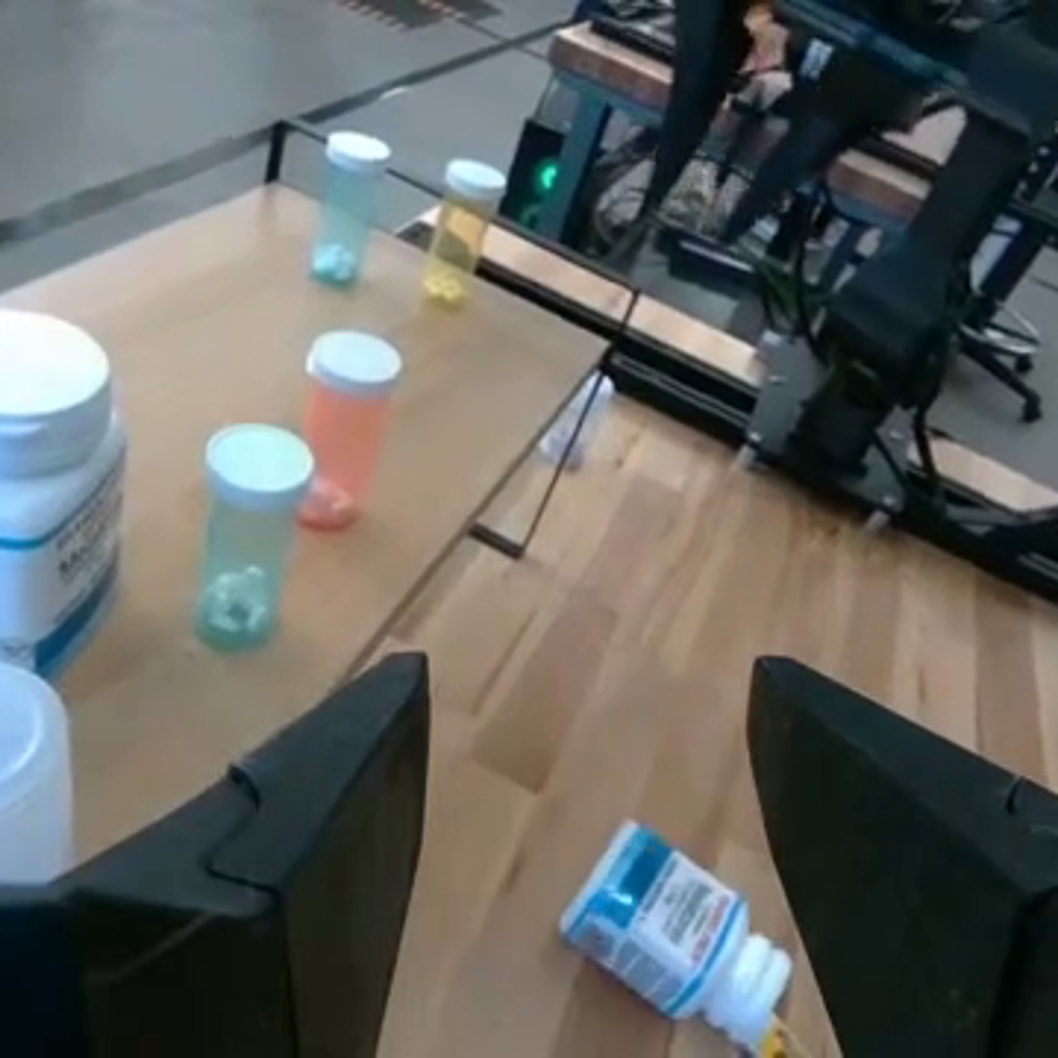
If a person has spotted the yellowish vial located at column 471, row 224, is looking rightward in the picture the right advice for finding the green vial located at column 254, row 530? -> no
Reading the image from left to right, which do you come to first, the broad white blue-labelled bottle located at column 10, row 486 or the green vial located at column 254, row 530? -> the broad white blue-labelled bottle
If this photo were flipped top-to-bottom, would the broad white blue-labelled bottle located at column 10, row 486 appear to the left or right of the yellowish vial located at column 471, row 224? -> left
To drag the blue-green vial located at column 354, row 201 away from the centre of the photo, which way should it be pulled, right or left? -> left
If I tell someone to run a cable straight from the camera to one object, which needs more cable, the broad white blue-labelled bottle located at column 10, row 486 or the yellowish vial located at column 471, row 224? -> the yellowish vial
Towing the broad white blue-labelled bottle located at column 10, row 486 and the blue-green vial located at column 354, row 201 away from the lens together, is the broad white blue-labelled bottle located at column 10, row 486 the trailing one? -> yes
